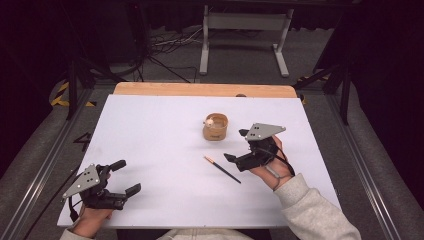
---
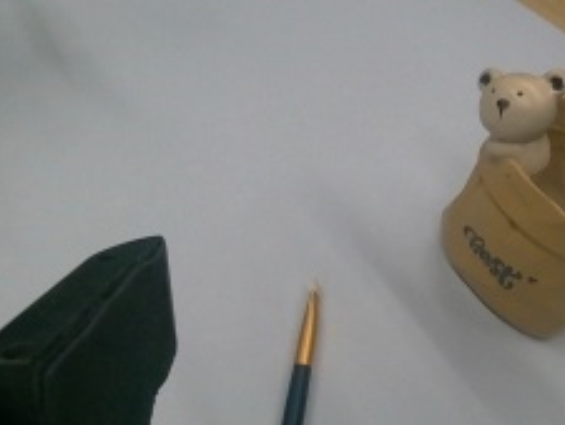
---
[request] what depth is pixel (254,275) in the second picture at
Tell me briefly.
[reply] 257 millimetres from the camera.
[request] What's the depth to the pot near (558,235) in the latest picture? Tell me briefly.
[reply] About 184 millimetres.
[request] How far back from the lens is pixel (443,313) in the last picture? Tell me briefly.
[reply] Maybe 241 millimetres.
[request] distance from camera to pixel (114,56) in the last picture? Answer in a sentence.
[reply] Pixel (114,56) in the last picture sits about 370 millimetres away.
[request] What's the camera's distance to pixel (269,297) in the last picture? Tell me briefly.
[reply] Somewhere near 249 millimetres.
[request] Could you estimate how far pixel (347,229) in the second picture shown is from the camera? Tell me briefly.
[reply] Estimated at 274 millimetres.
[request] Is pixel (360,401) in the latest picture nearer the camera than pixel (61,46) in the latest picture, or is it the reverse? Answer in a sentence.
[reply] Pixel (360,401) in the latest picture is closer.
